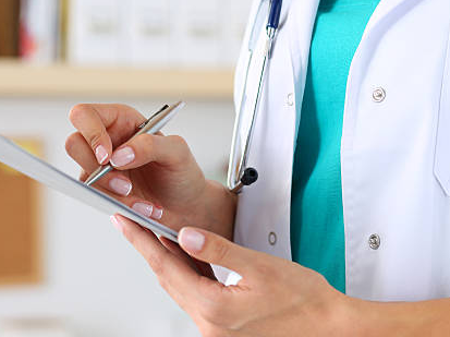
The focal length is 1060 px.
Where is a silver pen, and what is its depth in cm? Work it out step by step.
Location: (142, 129)
Endpoints: (85, 183), (180, 100)
Span in pixels = √((180 - 85)² + (183 - 100)²) = 126 px
True span ≈ 11.8 cm
Distance from the camera = focal length × true span / span in pixels = 1060 × 11.8 / 126 = 99.3 cm
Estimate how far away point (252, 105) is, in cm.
108.2
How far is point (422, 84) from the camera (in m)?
0.940
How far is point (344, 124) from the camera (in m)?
0.976
